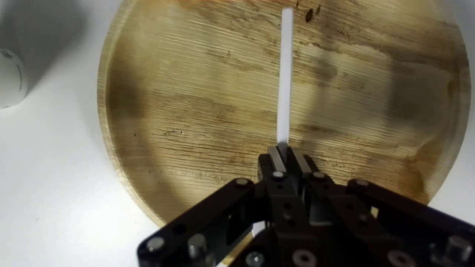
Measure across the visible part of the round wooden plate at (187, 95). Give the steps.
True size: about 25.2 cm
Edge pixels: (99, 112), (467, 112)
Size in pixels = 467 - 99 = 368 px
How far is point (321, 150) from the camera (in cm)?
20.1
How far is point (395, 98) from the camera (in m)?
0.188
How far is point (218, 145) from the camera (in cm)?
21.1
